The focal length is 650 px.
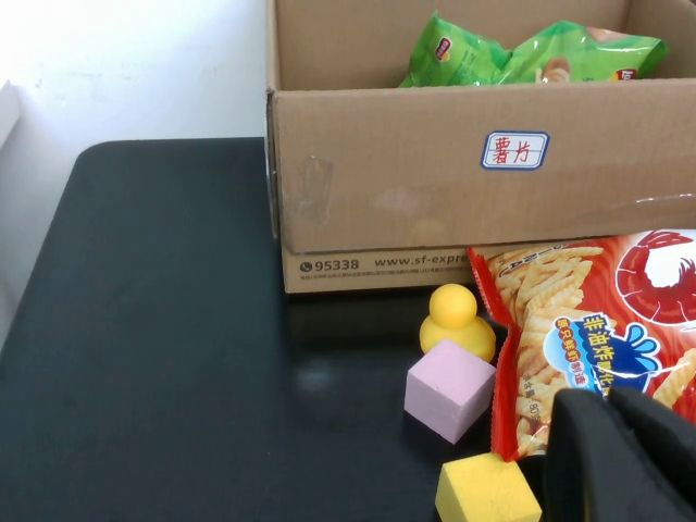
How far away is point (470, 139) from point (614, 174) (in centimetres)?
10.0

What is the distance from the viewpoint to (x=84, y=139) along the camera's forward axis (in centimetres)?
63.9

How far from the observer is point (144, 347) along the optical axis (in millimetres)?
427

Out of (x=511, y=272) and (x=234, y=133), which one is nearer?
(x=511, y=272)

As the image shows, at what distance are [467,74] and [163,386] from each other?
30.3 cm

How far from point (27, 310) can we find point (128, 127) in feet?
0.806

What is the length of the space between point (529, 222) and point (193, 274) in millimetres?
239

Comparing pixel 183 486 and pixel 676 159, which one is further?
pixel 676 159

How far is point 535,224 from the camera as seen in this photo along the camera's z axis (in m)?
0.427

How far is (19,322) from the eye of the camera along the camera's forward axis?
0.444 meters

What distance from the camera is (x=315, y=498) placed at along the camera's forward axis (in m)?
0.346

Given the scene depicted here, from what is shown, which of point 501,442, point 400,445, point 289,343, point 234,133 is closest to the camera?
point 501,442

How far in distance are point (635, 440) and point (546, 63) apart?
472 millimetres

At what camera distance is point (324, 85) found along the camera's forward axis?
568 millimetres

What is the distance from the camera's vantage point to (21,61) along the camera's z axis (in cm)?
58.6

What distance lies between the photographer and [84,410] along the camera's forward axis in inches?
15.26

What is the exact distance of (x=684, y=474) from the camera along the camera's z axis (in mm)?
87

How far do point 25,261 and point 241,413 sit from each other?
1.491 ft

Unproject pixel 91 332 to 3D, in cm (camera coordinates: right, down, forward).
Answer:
(-16.7, 4.1, 43.7)

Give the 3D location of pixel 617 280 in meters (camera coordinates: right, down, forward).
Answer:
(0.145, 0.005, 0.351)

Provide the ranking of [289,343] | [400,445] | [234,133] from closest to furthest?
[400,445]
[289,343]
[234,133]

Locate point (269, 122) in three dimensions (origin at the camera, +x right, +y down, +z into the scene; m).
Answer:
(-0.044, -0.087, 0.385)
